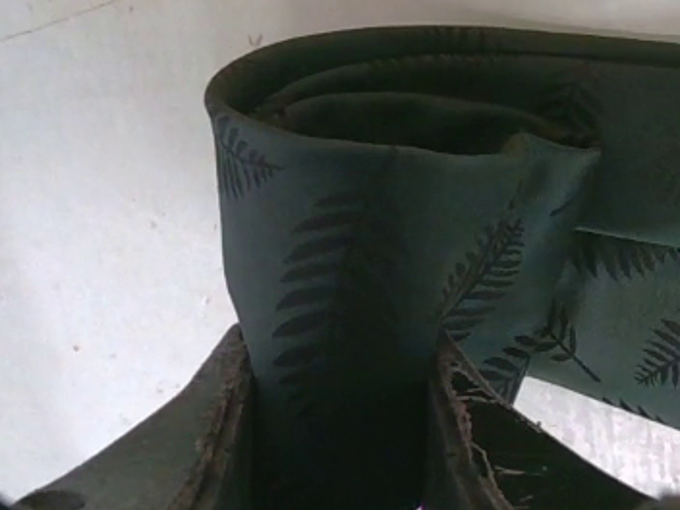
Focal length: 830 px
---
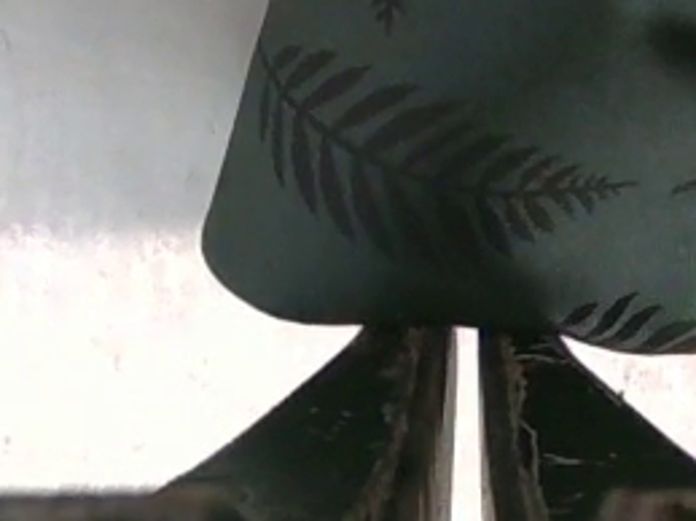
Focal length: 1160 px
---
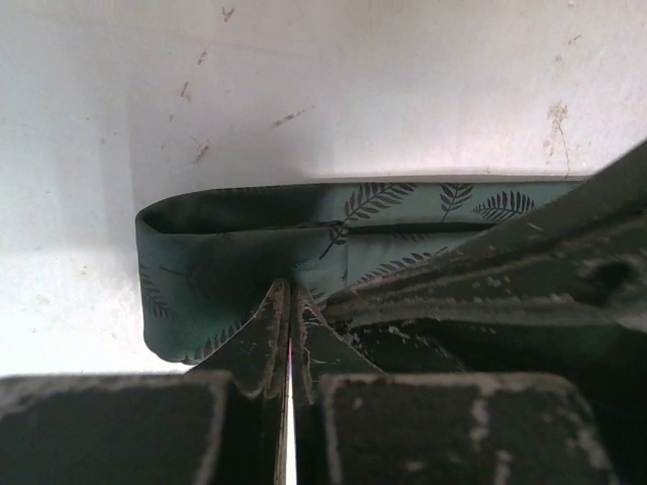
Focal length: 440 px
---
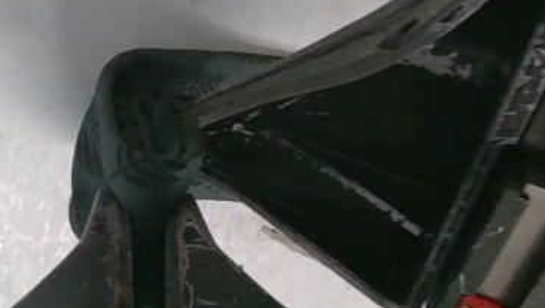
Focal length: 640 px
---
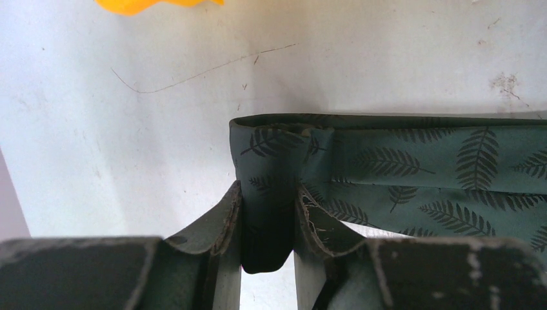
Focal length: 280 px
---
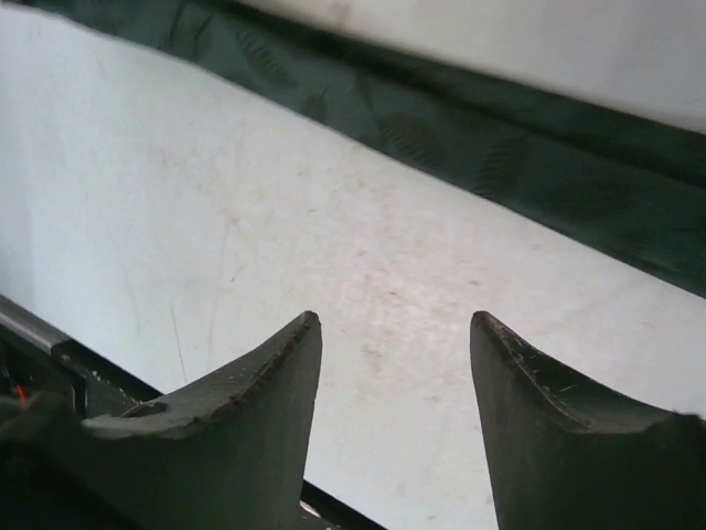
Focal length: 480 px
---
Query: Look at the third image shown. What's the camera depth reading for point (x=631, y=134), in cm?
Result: Approximately 21.5 centimetres.
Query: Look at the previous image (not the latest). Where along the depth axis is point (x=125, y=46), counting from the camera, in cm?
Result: Approximately 22.5 centimetres.
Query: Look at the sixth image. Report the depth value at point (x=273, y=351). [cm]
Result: Approximately 11.2 centimetres.
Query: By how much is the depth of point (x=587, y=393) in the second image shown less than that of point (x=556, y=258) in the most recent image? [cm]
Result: 10.2 centimetres.
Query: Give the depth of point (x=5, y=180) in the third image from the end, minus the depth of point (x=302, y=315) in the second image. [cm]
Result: 7.1 centimetres.
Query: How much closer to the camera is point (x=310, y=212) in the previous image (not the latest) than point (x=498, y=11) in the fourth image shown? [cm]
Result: 2.5 centimetres.
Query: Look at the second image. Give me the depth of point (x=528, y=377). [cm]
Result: Approximately 10.2 centimetres.
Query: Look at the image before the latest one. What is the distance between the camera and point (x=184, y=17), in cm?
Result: Approximately 19.8 centimetres.
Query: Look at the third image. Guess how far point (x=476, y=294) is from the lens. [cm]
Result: Approximately 9.1 centimetres.
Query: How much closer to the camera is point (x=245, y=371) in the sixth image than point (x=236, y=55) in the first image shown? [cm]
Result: 9.1 centimetres.
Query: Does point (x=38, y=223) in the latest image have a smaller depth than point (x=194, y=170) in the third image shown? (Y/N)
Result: N.
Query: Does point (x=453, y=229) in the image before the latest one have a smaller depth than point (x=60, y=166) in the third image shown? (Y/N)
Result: N.
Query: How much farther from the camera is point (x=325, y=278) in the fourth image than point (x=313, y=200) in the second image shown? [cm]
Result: 16.3 centimetres.
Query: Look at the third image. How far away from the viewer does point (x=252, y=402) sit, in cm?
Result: Approximately 4.2 centimetres.
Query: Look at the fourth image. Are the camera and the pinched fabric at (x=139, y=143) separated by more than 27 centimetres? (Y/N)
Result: N.
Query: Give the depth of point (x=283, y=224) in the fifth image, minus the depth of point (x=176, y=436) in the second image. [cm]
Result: -5.4 centimetres.
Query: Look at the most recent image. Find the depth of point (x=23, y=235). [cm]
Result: Approximately 39.0 centimetres.
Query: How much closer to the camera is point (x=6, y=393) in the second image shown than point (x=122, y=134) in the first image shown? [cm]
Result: 4.6 centimetres.
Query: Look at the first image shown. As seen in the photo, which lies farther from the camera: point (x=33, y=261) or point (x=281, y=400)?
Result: Point (x=33, y=261).
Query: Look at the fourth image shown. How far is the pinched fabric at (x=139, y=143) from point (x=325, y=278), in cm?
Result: Approximately 16.3 centimetres.
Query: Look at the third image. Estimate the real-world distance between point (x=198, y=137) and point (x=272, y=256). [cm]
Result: Approximately 4.7 centimetres.
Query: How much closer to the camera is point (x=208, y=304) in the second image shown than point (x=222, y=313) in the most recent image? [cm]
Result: 14.2 centimetres.
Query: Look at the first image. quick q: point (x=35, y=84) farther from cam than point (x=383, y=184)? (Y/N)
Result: Y.
